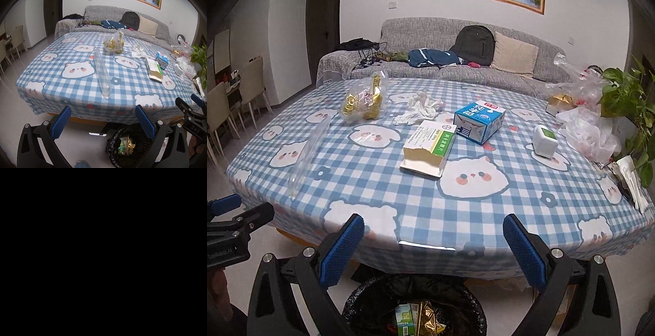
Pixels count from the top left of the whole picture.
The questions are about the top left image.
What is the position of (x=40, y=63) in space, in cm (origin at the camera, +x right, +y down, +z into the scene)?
(-26.4, -9.0, 25.1)

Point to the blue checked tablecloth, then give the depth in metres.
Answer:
(80,89), 0.191 metres

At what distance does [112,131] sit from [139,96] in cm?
40.8

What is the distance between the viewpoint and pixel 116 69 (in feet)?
0.815

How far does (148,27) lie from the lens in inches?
40.87

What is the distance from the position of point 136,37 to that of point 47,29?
2910 millimetres

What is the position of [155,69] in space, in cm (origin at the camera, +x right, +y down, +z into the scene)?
(19.2, -5.5, 23.9)

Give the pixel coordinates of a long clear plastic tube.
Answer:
(102,72)

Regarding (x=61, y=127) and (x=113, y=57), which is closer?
(x=61, y=127)

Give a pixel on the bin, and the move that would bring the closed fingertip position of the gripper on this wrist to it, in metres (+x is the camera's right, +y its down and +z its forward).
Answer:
(124, 145), offset (0.141, 0.366, 0.264)

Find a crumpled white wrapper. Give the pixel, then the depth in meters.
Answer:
(137,52), 0.331 meters

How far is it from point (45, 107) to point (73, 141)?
1.214 ft

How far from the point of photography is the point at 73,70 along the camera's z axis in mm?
232

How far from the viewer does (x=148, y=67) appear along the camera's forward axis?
0.258 m

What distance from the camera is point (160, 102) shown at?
18.1cm

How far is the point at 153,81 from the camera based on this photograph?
9.19 inches

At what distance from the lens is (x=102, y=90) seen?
0.193 m

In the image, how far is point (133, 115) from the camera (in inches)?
8.49

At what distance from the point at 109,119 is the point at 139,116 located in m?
0.185

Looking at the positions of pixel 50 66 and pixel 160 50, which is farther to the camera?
pixel 160 50

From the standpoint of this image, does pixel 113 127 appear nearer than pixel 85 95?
No
